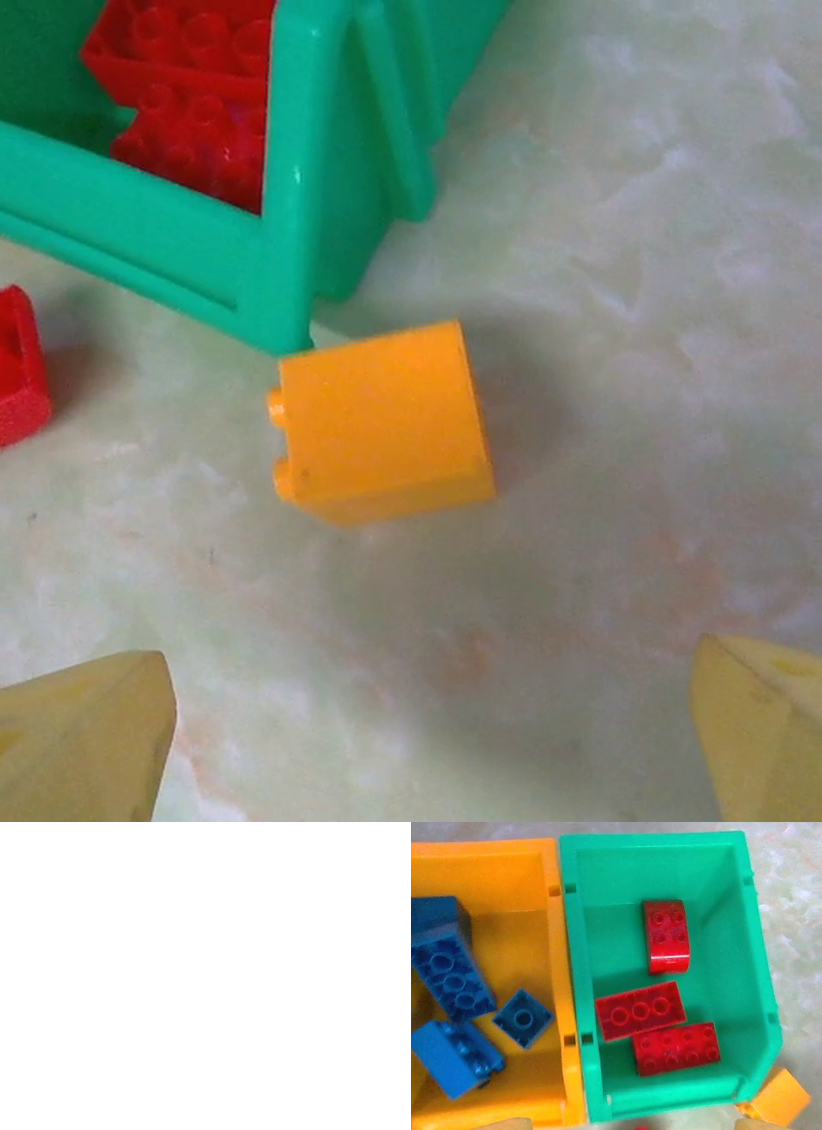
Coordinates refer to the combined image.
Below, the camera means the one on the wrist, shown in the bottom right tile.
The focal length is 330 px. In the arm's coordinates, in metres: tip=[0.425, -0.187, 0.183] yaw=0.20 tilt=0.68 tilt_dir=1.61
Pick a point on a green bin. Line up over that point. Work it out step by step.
Green bin: at (653, 844)
Going straight down, the gripper lands at: (609, 1085)
Error right in the image ≈ 0.022 m
Error up in the image ≈ 0.150 m
Image right, in the arm's axes = (cos(yaw), sin(yaw)) = (cos(0.20), sin(0.20)) = (0.980, 0.199)
Image up, in the arm's axes = (-sin(yaw), cos(yaw)) = (-0.199, 0.980)
Move = error right × image right + error up × image up = 0.022 × (0.980, 0.199) + 0.150 × (-0.199, 0.980) = (-0.008, 0.151) m
New position = tip + move = (0.425, -0.187) + (-0.008, 0.151) = (0.417, -0.036) m
Length of the move = √((-0.008)² + 0.151²) = 0.151 m
Lined up to begin with (within 0.02 m)? 0.151 ≥ 0.02, so no
